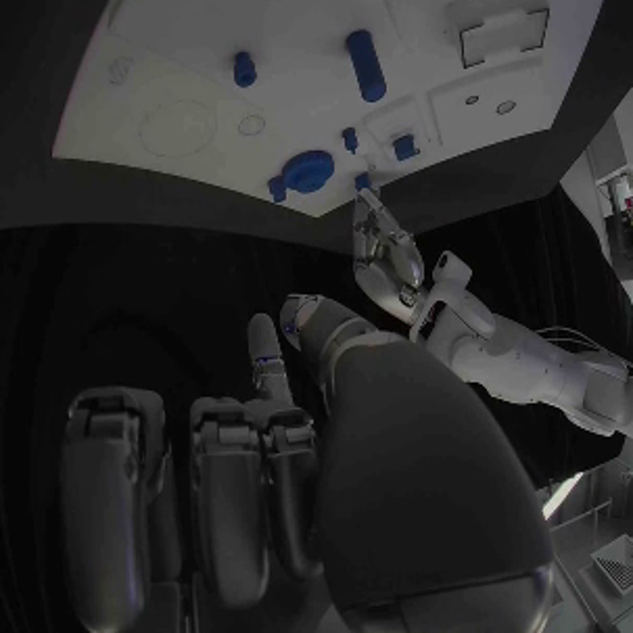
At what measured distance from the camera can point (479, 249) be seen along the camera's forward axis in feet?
3.142

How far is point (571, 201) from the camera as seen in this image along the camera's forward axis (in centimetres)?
103.5

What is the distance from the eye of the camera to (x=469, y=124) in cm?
27.3

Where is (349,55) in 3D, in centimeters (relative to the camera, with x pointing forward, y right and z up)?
(16.3, 2.0, 14.3)

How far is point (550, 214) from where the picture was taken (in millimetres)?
1021

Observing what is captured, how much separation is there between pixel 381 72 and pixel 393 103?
9.8 cm

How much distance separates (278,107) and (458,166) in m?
0.315

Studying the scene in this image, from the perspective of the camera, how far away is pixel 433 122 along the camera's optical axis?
0.267m

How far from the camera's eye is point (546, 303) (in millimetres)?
975

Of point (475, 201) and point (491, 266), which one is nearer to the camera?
point (475, 201)

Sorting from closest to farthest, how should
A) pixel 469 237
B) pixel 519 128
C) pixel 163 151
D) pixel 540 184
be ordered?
pixel 163 151 → pixel 519 128 → pixel 540 184 → pixel 469 237

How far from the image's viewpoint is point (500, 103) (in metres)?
0.232

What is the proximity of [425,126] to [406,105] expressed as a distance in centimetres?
4.9

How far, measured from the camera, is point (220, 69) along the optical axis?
0.486ft

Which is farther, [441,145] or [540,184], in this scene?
[540,184]

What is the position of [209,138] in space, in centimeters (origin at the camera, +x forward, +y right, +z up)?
(22.1, -9.2, 12.4)

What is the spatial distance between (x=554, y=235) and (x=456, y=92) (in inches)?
50.11

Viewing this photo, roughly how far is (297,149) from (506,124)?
0.254 metres

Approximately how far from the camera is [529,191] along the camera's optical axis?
1.836 ft

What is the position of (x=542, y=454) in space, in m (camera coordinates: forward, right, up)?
(0.966, 1.044, -0.476)

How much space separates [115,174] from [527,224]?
1.344m

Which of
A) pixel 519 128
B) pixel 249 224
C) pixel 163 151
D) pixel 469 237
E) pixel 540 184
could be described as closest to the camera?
pixel 163 151

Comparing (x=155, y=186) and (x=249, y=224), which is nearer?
(x=155, y=186)
